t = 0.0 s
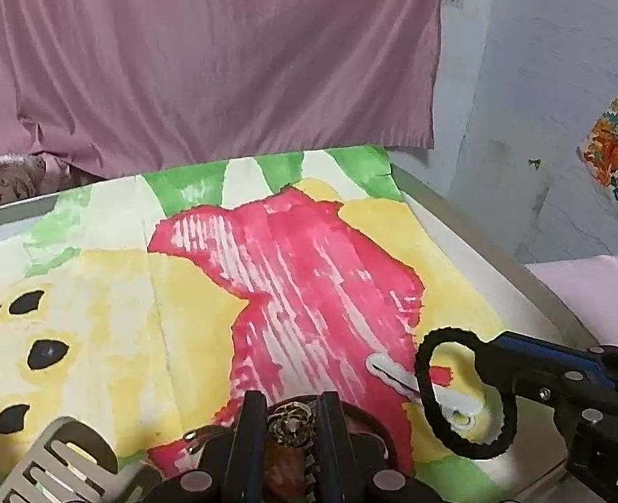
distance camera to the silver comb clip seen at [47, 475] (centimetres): 7.2
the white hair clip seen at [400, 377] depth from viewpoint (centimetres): 17.0
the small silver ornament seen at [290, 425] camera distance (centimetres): 11.8
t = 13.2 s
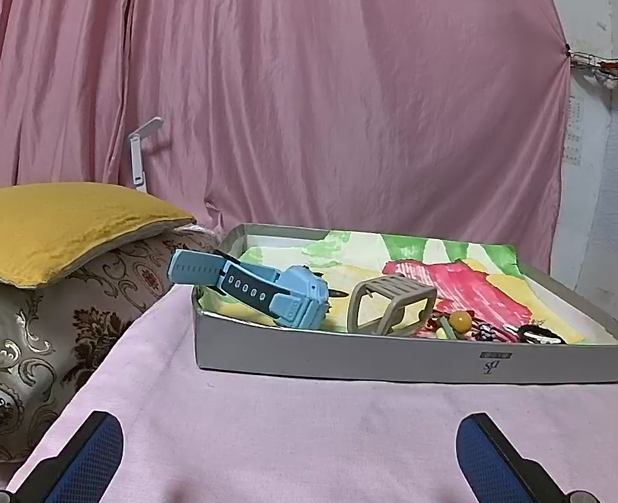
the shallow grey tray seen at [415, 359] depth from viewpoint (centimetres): 22.2
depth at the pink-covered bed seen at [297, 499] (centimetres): 13.7
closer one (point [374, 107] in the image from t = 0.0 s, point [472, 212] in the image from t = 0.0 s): point [374, 107] in the image from t = 0.0 s
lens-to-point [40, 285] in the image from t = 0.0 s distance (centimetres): 19.6
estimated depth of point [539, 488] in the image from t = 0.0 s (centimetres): 12.5
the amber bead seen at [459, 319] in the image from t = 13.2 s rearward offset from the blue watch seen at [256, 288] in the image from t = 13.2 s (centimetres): 3.6
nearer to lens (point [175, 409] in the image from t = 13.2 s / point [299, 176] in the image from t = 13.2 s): point [175, 409] in the image from t = 13.2 s
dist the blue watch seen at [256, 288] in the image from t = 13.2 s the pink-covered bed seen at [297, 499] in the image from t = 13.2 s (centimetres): 13.1
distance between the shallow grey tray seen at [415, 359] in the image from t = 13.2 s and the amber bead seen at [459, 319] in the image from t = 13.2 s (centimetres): 7.4
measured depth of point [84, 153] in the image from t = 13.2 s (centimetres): 135.3
